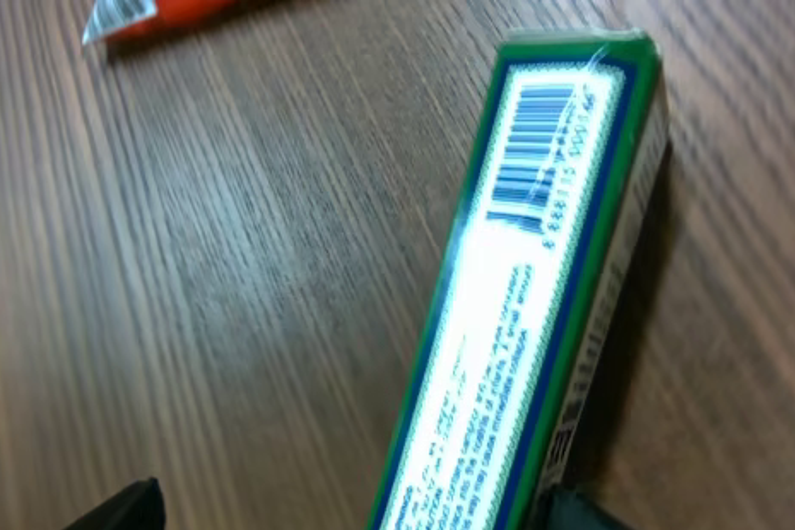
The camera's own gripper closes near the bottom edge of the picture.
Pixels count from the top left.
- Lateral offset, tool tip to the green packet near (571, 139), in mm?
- right: 32mm
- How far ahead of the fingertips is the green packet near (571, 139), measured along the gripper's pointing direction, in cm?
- approximately 1.2cm
